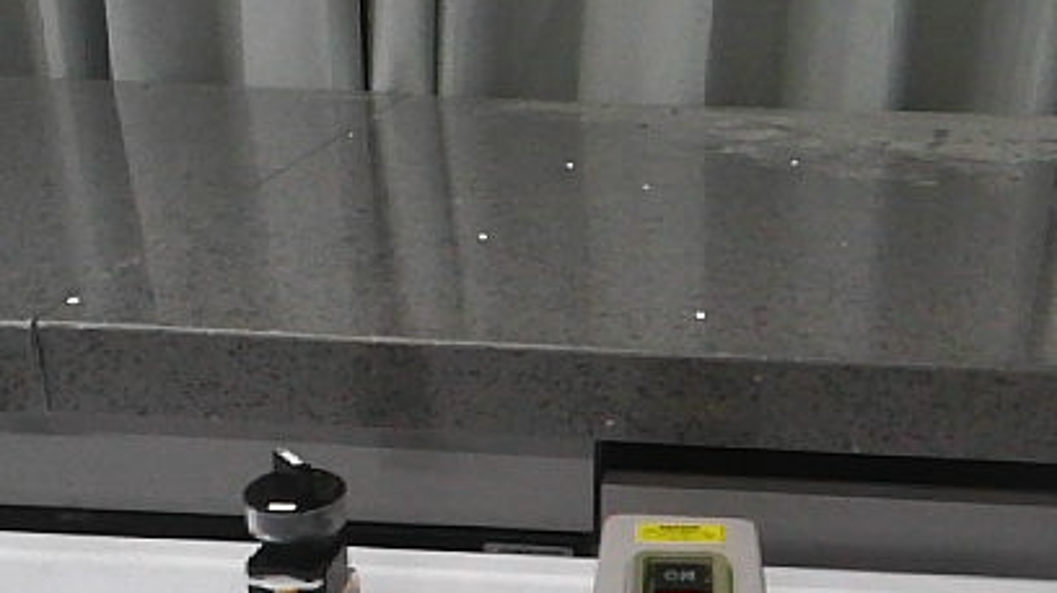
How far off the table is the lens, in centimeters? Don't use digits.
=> Twenty-six centimetres.
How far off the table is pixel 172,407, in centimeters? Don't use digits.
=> Six centimetres.
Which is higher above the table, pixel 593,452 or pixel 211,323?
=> Pixel 211,323.
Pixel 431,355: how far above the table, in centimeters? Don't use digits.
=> Nine centimetres.
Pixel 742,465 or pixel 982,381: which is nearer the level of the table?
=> Pixel 742,465.
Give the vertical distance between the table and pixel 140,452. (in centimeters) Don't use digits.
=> Four centimetres.
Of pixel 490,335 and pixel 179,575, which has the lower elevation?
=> Pixel 179,575.
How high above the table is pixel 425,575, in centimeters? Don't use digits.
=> Zero centimetres.
